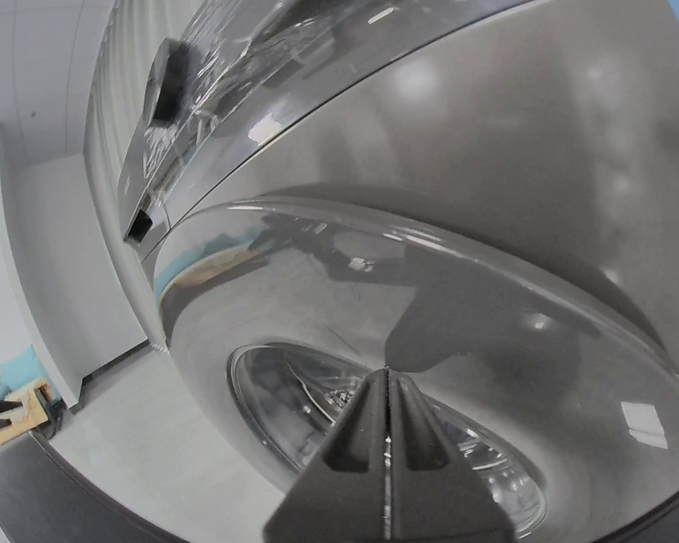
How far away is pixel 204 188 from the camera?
0.125m

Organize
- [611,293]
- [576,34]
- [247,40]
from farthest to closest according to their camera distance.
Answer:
[247,40] → [611,293] → [576,34]

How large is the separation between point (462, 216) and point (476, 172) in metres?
0.014

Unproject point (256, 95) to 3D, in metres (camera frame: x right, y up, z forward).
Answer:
(-0.035, 0.067, 0.087)

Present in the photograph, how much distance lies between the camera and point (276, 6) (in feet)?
0.213

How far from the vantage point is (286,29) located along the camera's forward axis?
6.8 cm

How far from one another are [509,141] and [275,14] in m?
0.094

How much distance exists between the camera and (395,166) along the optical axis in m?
0.073

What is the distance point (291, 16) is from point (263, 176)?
0.062 m

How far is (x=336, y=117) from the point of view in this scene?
75 millimetres

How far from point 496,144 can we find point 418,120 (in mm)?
23

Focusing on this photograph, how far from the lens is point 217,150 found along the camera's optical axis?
11.0cm

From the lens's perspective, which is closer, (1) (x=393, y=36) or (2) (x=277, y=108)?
(1) (x=393, y=36)

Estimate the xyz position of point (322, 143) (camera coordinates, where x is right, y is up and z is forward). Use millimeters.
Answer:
(-7, 43, 82)

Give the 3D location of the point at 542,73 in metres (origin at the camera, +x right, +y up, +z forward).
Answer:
(0.051, 0.050, 0.041)

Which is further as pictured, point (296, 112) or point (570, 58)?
point (296, 112)

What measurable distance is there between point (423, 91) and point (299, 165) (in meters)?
0.050

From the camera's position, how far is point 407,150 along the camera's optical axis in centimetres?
6.9

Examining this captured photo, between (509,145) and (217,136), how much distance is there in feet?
0.394

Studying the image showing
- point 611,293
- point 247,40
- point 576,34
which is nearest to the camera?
point 576,34

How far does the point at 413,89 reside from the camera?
6.0cm

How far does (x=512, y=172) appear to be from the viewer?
5.6 cm
